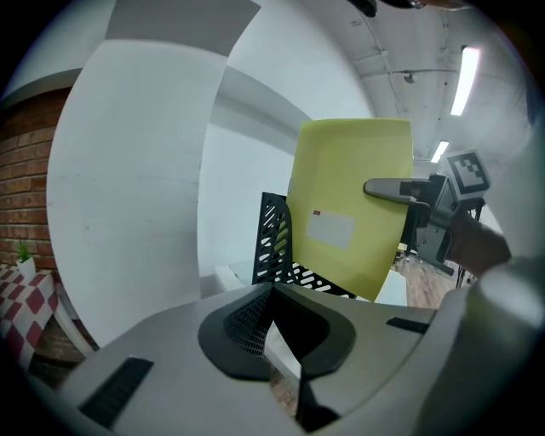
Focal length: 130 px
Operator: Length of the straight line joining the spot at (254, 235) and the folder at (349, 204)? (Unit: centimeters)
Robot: They're about 50.1 centimeters apart.
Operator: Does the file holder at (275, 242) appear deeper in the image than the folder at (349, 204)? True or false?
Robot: True.
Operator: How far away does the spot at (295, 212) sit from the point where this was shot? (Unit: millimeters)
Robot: 287 millimeters from the camera.
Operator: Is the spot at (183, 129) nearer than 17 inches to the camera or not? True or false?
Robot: True.
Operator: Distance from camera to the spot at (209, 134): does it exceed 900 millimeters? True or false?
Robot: False.
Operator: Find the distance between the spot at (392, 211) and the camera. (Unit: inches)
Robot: 6.3 inches from the camera.
